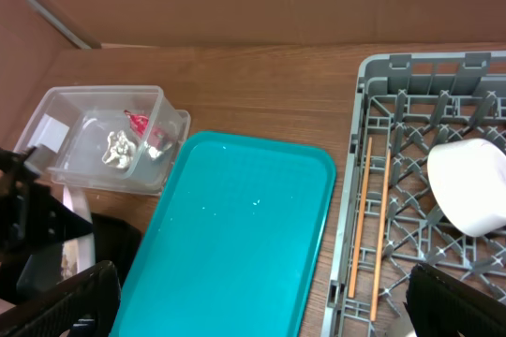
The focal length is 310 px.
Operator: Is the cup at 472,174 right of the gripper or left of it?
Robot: With respect to the fingers, the cup at 472,174 is located on the right.
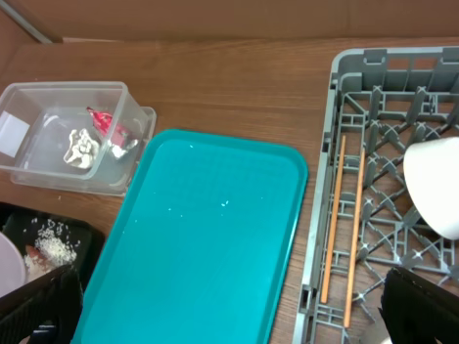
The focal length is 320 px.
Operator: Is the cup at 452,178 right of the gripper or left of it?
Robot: With respect to the fingers, the cup at 452,178 is located on the right.
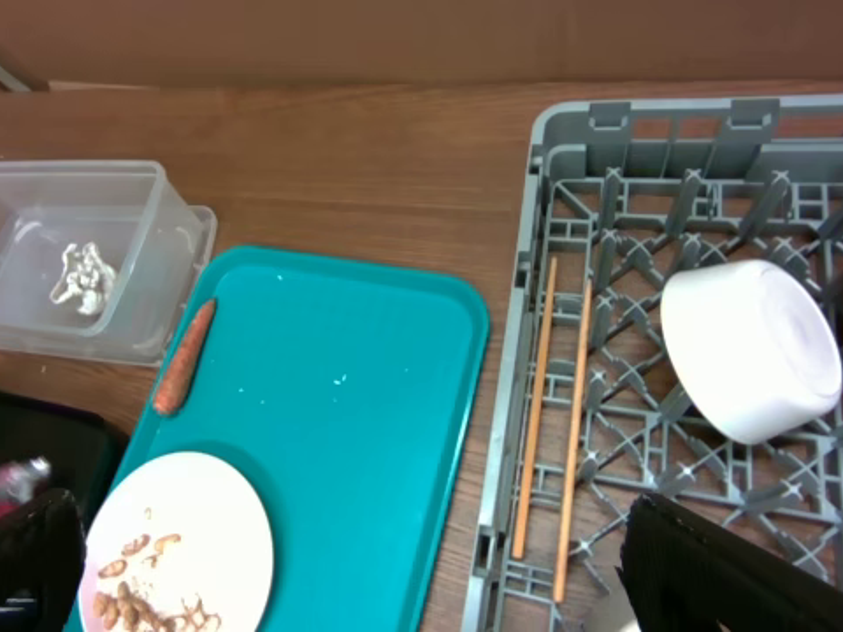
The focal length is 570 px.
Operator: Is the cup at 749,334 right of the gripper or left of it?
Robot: With respect to the fingers, the cup at 749,334 is located on the right.
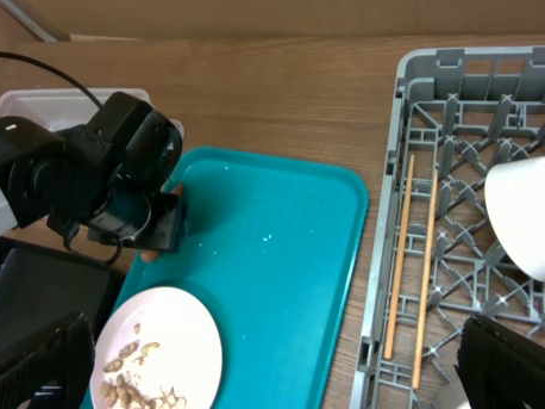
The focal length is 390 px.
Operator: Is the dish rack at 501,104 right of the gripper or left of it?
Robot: With respect to the fingers, the dish rack at 501,104 is located on the right.
